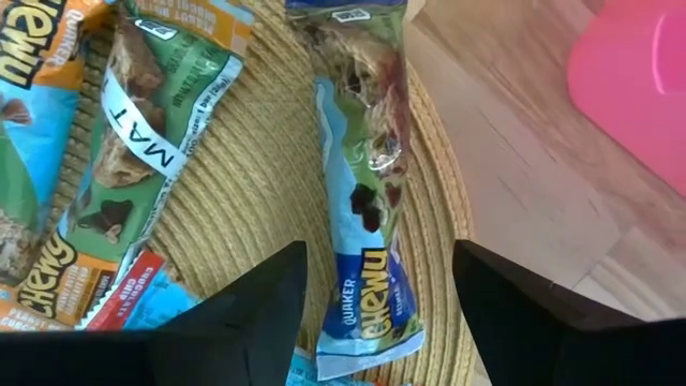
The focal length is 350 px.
Next: the blue Quaker Chewy bar at (x=366, y=213) or the surface at (x=376, y=368), which is closer to the camera?
Answer: the blue Quaker Chewy bar at (x=366, y=213)
From the camera's viewpoint, is the surface at (x=325, y=88) closer in than the surface at (x=552, y=231)? Answer yes or no.
Answer: yes
Say the depth of the surface at (x=665, y=298). I need it in inches. Roughly is fine.
Answer: 6 inches
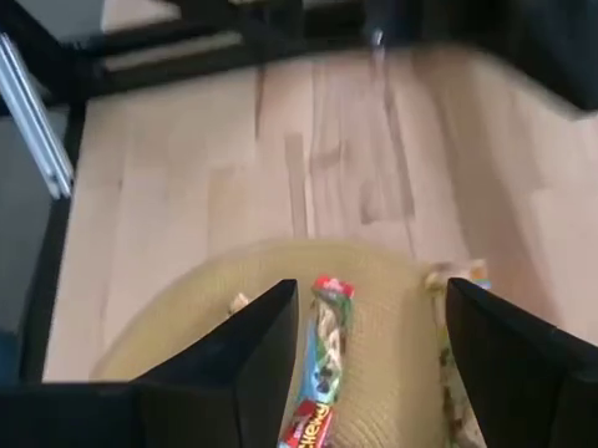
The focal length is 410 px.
Next: the surface at (x=465, y=203) or the surface at (x=496, y=44), which is closer to the camera?
Answer: the surface at (x=496, y=44)
From the camera's viewpoint, is the surface at (x=365, y=372) closer in than the surface at (x=274, y=41)? Answer yes or no.
Answer: yes
Say the depth of the surface at (x=274, y=300). I need it in inches. Roughly is fine.
Answer: 4 inches
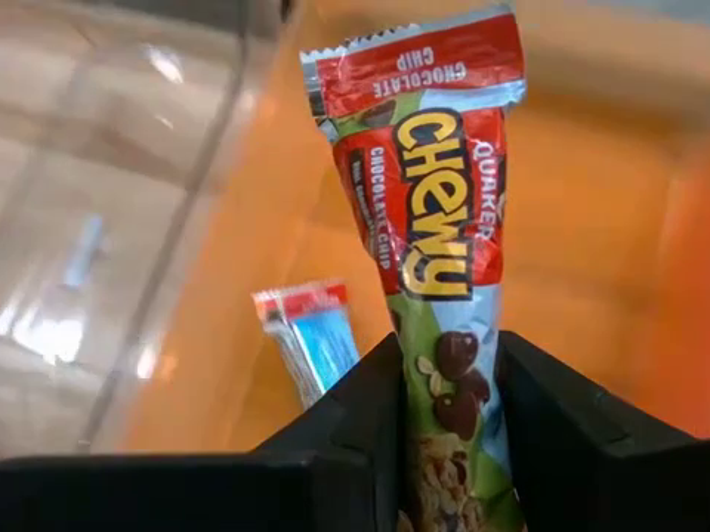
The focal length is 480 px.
Next: the orange bin at (x=635, y=222) or the red Chewy bar at (x=428, y=222), which is closer to the camera?
Answer: the red Chewy bar
From the camera's viewpoint, is the surface at (x=9, y=491) closer in than the surface at (x=197, y=95)? Answer yes or no.
Answer: yes
Say the depth of the surface at (x=610, y=52). I need it in inches. Roughly is fine.
Answer: 8 inches
